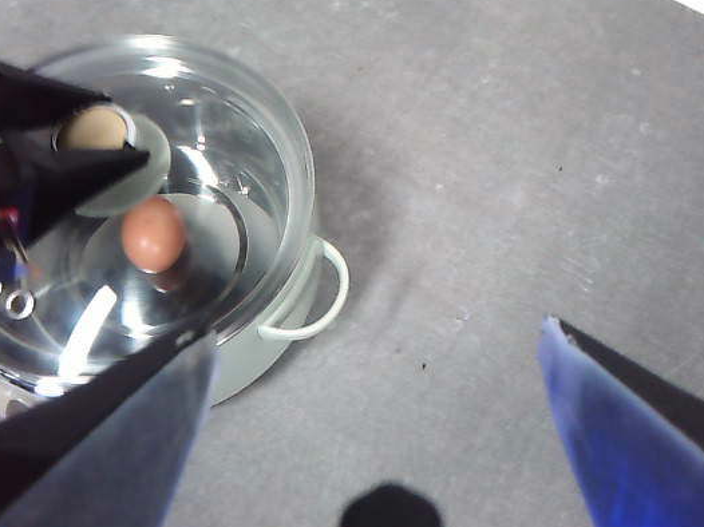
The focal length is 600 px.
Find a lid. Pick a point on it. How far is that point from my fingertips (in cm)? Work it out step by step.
Where the fingertips would meet: pixel (380, 329), depth ≈ 13.4 cm
Lid: pixel (226, 141), depth ≈ 45.0 cm
Forward = object depth - fingertip depth = 45.0 - 13.4 = 31.6 cm
Right of the fingertips ≈ -11.5 cm
Down from the fingertips ≈ -8.0 cm
Distance = √(forward² + right² + down²) = √(31.6² + (-11.5)² + (-8.0)²) = 34.6 cm
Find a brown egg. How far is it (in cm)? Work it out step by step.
Location: (151, 228)
Edges: (125, 250), (182, 222)
Span in the image = √((182 - 125)² + (250 - 222)²) = 64 px
Actual span ≈ 4.3 cm
Distance from the camera = focal length · actual span / span in the image = 600 · 4.3 / 64 = 40.3 cm
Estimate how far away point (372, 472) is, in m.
0.446
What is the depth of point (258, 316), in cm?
35.7
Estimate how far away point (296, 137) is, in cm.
41.0
